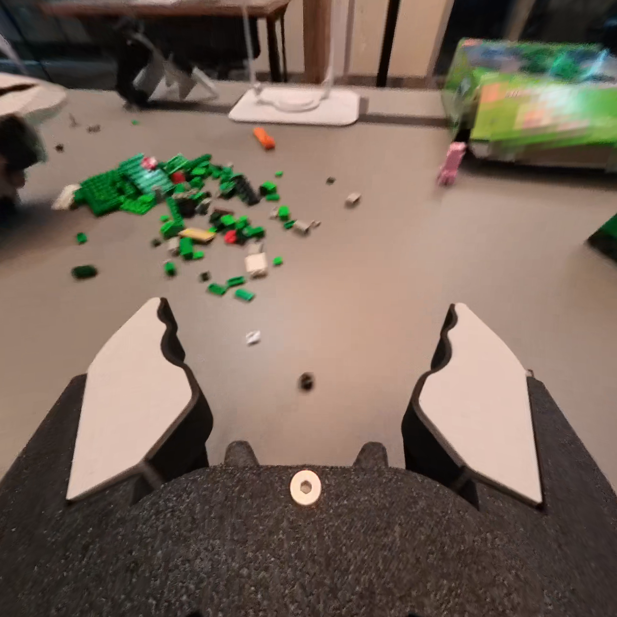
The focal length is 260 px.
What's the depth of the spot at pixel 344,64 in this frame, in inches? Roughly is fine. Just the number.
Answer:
117
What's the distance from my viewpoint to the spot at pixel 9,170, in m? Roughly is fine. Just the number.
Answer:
0.26
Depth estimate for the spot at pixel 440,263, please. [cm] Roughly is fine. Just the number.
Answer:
25
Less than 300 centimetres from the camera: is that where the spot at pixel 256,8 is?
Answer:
yes
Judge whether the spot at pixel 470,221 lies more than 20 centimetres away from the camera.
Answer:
yes
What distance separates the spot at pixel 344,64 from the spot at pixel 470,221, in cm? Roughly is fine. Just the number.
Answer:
383
